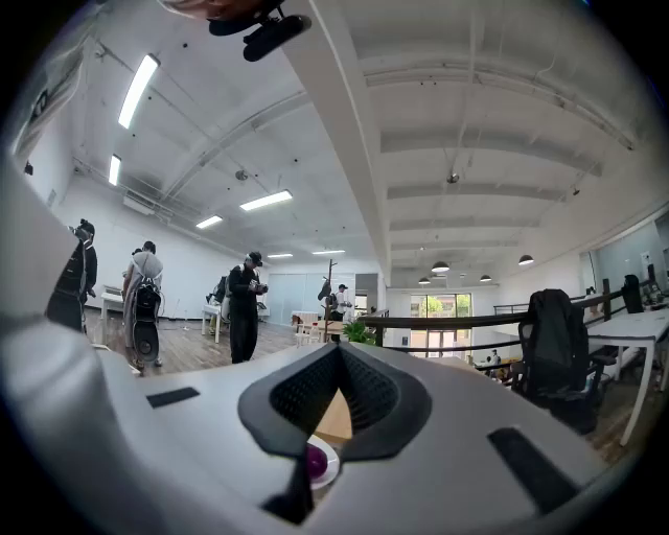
Ranking point (281, 312) and point (194, 259) by distance from the camera, which comes out farther?
A) point (194, 259)
B) point (281, 312)

B

distance from point (381, 170) to point (406, 187)?
A) 0.2 metres
B) 0.5 metres
C) 1.0 metres

C

How far is point (406, 187) from me, looking through this camera?
A) 5.6 metres
B) 9.6 metres
C) 3.2 metres
D) 1.9 metres

C

Which has more distance from the camera: point (411, 252) or point (278, 193)?
A) point (411, 252)
B) point (278, 193)

A

Would you say point (381, 170) or point (482, 287) is farther from the camera?
A) point (381, 170)
B) point (482, 287)

B

